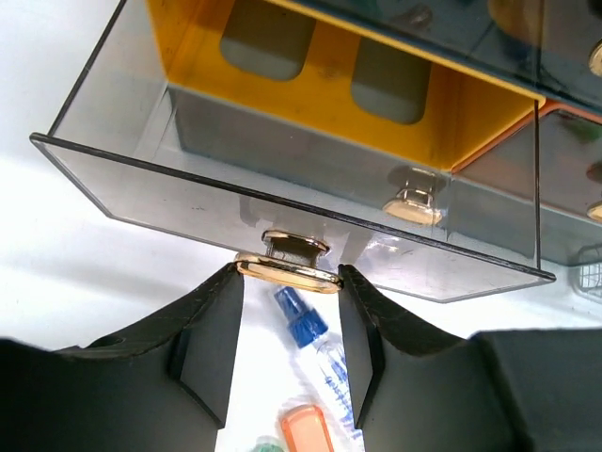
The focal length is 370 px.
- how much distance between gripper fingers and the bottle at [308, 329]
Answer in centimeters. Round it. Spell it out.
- Nine centimetres.
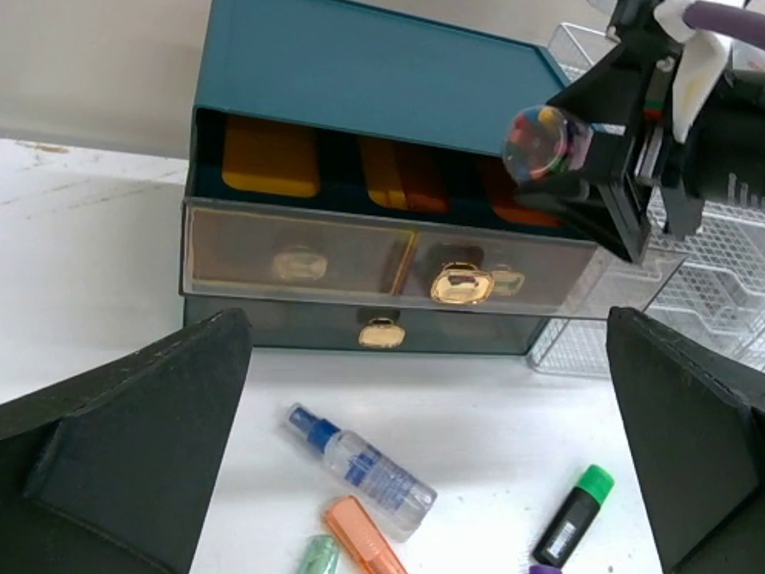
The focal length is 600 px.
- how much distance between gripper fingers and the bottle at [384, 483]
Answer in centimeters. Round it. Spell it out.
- Thirty-four centimetres.
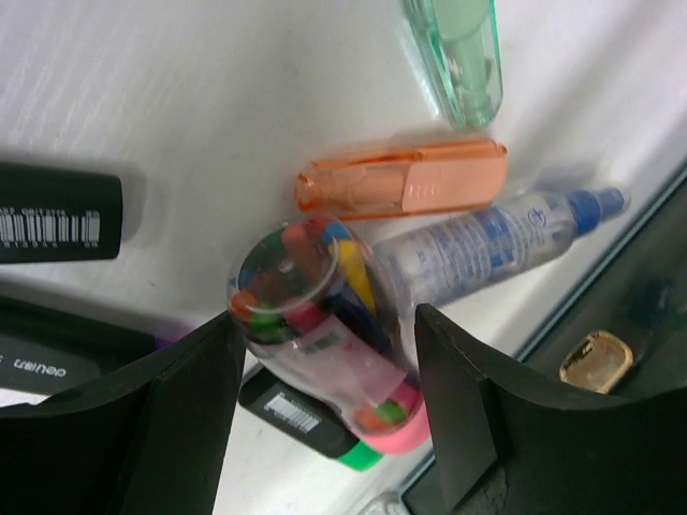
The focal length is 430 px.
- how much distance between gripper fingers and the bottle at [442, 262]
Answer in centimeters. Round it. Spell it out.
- Five centimetres.
